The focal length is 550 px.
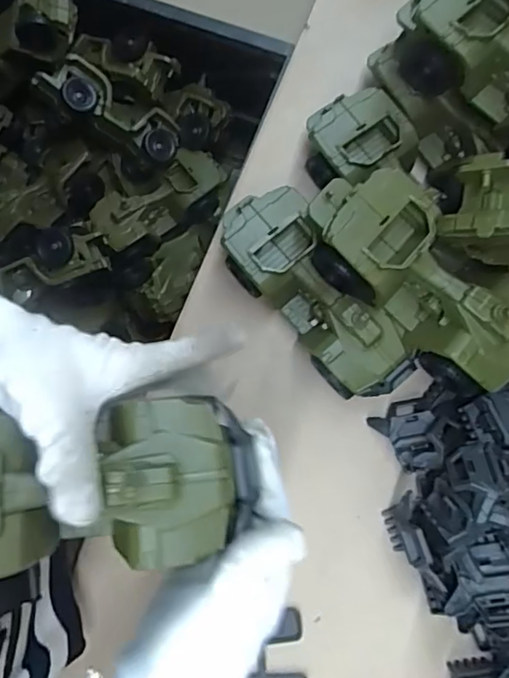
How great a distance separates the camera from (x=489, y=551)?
1.493ft

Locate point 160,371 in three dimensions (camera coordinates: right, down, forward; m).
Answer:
(-0.055, 0.017, 0.319)

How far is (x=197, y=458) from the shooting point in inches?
11.46

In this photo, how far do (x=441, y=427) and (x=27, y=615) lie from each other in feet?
1.10

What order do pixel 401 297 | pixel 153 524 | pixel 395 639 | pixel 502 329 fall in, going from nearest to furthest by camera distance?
pixel 153 524
pixel 502 329
pixel 401 297
pixel 395 639

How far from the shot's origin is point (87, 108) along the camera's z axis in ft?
1.96

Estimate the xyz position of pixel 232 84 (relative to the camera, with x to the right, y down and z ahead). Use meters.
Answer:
(-0.030, -0.356, 0.721)

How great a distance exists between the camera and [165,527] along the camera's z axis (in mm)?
285

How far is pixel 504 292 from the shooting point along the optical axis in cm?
42.0

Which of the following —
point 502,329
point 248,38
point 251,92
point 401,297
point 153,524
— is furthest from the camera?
point 251,92

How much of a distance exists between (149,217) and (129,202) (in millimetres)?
37

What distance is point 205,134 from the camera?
68.4 centimetres

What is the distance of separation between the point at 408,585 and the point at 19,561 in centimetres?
32.6

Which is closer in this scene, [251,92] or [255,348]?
[255,348]

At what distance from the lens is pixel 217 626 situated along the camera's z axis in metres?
0.29

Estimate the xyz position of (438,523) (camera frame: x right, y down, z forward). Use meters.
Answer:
(0.130, 0.128, 0.442)

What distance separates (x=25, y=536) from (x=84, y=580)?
0.694 feet

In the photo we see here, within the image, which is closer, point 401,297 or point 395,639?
point 401,297

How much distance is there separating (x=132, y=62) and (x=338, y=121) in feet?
0.97

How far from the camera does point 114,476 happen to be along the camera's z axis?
0.891 feet

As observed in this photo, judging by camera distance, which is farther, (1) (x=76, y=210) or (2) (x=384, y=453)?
(1) (x=76, y=210)

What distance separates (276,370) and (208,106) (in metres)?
0.36

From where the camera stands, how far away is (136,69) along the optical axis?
596mm
